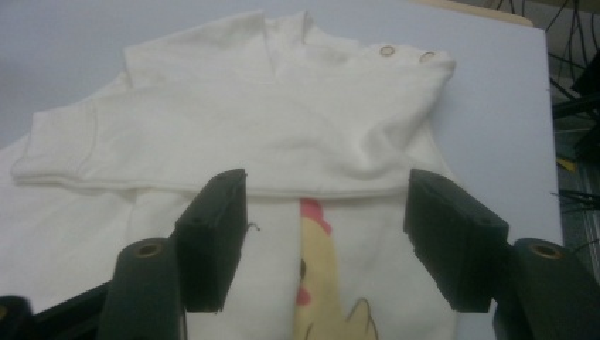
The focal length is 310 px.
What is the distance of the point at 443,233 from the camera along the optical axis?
0.079 meters

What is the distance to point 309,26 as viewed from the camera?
29.9cm

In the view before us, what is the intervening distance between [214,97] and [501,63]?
26.4cm

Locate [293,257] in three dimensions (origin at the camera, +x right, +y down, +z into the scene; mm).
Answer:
(-3, 42, 150)

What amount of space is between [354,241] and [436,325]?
51 millimetres

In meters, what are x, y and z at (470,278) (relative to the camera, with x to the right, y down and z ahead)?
(0.039, 0.025, 0.070)

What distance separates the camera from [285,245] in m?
0.154

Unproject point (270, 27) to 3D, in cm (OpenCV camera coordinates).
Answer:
(-2.7, -13.7, 29.1)

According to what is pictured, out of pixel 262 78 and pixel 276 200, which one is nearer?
pixel 276 200

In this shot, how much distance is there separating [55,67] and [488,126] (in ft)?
1.165

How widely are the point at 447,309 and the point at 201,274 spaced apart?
117mm

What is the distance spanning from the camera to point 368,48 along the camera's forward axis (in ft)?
0.921

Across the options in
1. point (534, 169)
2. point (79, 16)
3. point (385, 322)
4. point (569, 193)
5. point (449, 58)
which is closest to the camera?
point (385, 322)

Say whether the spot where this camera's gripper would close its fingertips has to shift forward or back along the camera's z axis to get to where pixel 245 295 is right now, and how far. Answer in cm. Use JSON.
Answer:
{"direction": "forward", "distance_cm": 2.4}

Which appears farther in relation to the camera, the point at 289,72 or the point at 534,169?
the point at 289,72

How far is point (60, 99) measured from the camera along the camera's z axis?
9.17 inches

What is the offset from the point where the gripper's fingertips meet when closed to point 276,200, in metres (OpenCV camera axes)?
(-0.022, 0.008, 0.061)

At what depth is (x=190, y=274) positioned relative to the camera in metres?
0.071

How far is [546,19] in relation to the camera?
5.335 ft

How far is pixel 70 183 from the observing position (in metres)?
0.177

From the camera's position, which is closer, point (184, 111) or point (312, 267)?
point (312, 267)

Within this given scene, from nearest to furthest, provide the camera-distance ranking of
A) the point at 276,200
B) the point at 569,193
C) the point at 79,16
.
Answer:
the point at 276,200 → the point at 79,16 → the point at 569,193

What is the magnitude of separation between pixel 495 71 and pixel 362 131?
0.161 m

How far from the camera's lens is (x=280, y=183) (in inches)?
7.11

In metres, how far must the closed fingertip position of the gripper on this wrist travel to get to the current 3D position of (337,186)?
0.069

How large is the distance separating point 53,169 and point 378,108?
21.7 centimetres

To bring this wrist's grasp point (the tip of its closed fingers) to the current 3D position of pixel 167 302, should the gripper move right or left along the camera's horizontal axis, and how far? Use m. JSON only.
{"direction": "left", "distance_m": 0.032}
